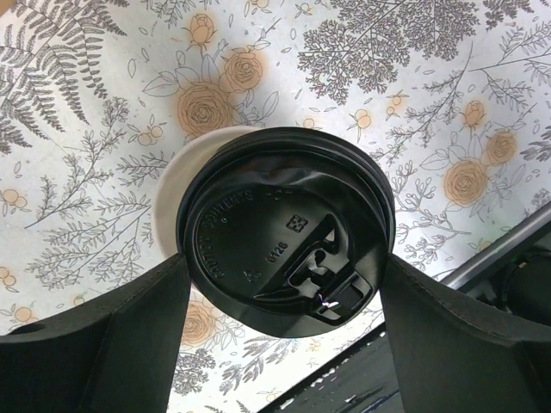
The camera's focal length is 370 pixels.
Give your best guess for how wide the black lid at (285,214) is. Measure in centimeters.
7.6 centimeters

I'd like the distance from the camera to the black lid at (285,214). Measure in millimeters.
126 millimeters

